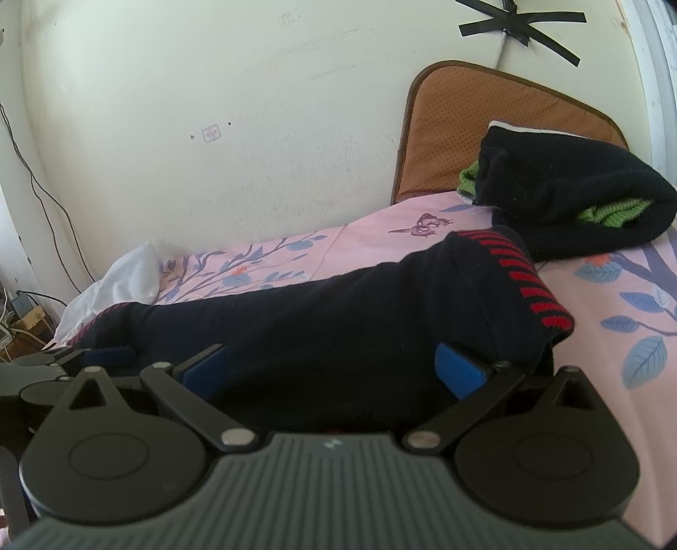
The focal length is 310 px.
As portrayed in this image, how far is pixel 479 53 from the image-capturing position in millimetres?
303

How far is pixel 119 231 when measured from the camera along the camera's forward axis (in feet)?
1.860

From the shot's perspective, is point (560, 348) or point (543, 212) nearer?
point (560, 348)

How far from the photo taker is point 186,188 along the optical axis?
49.4cm

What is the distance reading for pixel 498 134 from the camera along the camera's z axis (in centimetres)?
26.5

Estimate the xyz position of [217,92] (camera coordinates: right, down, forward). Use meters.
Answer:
(-0.175, -0.283, 0.404)

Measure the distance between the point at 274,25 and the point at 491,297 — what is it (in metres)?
0.451

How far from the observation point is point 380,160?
0.412 m

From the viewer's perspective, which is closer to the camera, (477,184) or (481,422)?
(481,422)

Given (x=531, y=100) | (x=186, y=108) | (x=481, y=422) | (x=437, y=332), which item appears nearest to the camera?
(x=481, y=422)

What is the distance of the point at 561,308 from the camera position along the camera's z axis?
0.311 ft

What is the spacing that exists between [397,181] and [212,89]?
0.316m

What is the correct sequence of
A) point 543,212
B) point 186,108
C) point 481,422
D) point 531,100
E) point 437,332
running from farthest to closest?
point 186,108 → point 531,100 → point 543,212 → point 437,332 → point 481,422

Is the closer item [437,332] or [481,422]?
[481,422]

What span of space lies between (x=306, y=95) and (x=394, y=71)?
12.4 cm

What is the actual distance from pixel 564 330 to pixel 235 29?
51.5 cm

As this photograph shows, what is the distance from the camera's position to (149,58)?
382 millimetres

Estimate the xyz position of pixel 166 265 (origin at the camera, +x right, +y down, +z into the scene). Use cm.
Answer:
(-32.8, -2.5, 56.8)

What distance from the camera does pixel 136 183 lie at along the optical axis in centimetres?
50.6

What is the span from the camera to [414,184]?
39.9 centimetres

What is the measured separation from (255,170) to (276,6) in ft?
0.853

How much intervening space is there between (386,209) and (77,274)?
0.748 m

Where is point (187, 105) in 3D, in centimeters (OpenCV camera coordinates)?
(-23.3, -27.9, 42.0)
